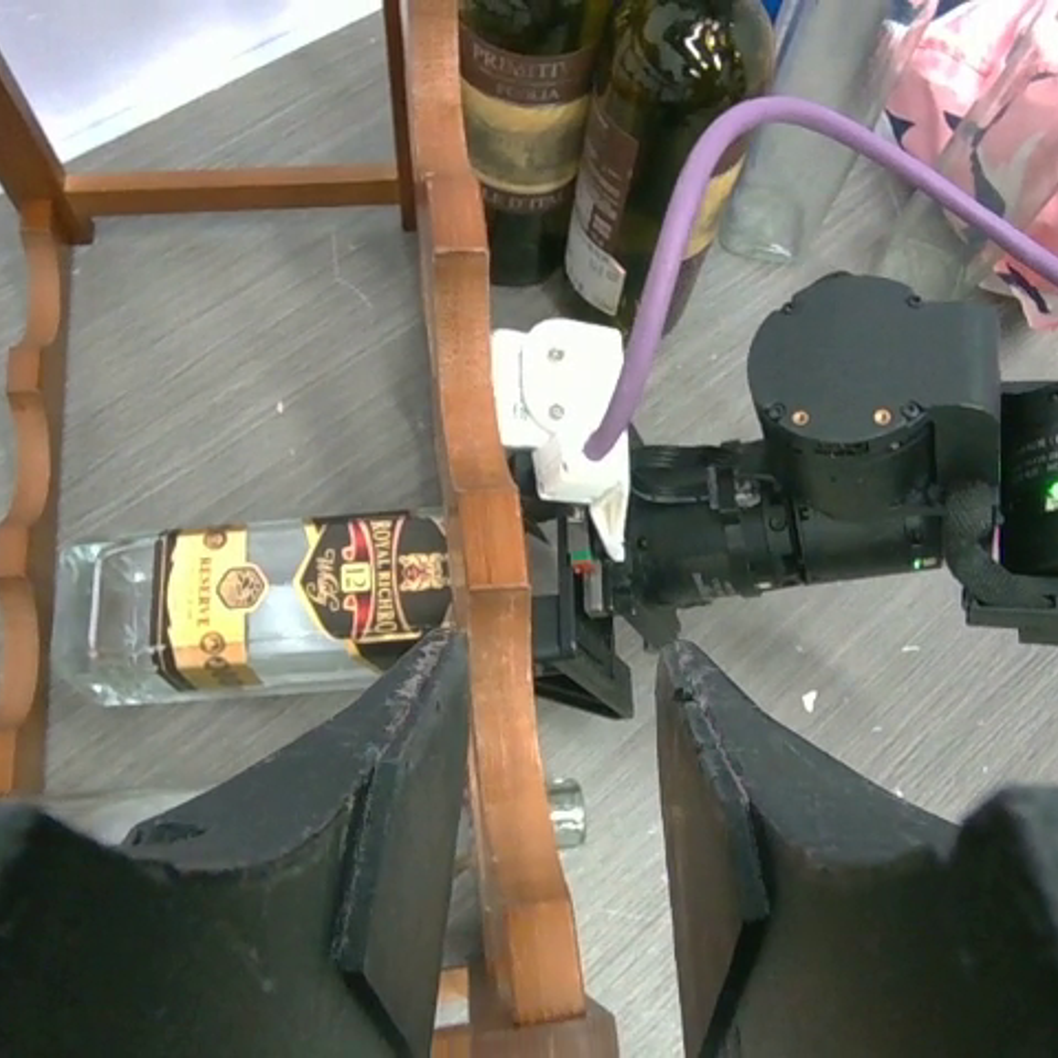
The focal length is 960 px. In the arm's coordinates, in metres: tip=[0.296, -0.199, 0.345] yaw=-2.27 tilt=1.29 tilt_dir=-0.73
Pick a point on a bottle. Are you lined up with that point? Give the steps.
Bottle: pixel (523, 42)
Going straight down, the gripper lands at: (528, 748)
Gap right in the image ≈ -0.004 m
Gap up in the image ≈ 0.306 m
Image right, in the arm's axes = (cos(yaw), sin(yaw)) = (cos(-2.27), sin(-2.27)) = (-0.644, -0.765)
Image up, in the arm's axes = (-sin(yaw), cos(yaw)) = (0.765, -0.644)
Move = gap right * image right + gap up * image up = -0.004 * (-0.644, -0.765) + 0.306 * (0.765, -0.644) = (0.237, -0.194) m
New position = tip + move = (0.296, -0.199) + (0.237, -0.194) = (0.533, -0.393) m
Length of the move = sqrt(0.237^2 + (-0.194)^2) = 0.306 m
Lined up (within 0.02 m)? 0.306 >= 0.02, so no
